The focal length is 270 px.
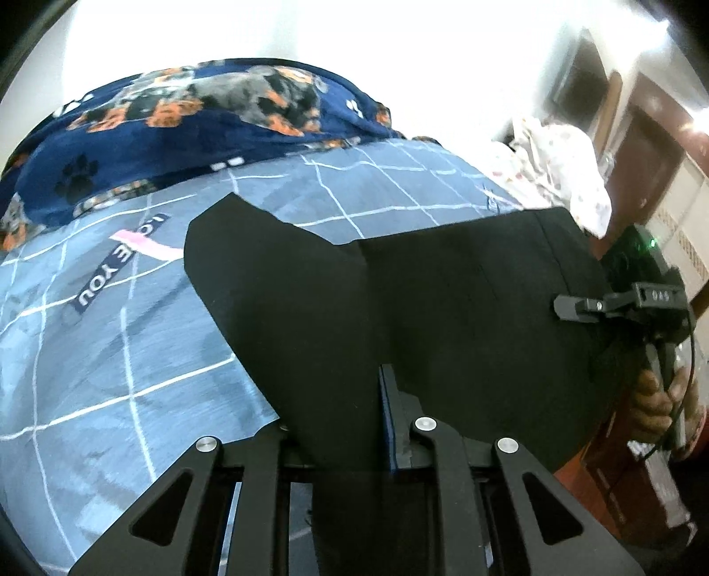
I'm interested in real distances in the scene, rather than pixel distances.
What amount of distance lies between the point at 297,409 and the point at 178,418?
0.378 ft

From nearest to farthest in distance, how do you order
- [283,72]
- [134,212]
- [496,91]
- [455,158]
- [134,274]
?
[134,274]
[134,212]
[283,72]
[455,158]
[496,91]

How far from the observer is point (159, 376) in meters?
0.150

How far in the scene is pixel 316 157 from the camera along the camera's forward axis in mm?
388

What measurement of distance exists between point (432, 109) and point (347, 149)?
1.443 ft

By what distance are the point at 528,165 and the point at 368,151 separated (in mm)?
736

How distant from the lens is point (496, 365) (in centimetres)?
14.3

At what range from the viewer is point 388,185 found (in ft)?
1.266

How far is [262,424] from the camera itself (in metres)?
0.152

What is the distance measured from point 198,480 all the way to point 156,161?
373 millimetres

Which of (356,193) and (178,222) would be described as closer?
(178,222)

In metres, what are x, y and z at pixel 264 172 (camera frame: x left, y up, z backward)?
(0.127, 0.178, -0.334)

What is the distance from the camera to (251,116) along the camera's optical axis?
0.300 meters

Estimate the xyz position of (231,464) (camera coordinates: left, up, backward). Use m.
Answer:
(0.036, -0.048, -0.063)

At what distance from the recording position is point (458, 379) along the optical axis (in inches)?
5.52

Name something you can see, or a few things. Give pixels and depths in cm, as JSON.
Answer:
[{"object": "orange-lined waistband", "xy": [434, 319], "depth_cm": 15.5}]

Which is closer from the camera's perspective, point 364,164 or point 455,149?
point 364,164

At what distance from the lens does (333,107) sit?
37.8 centimetres
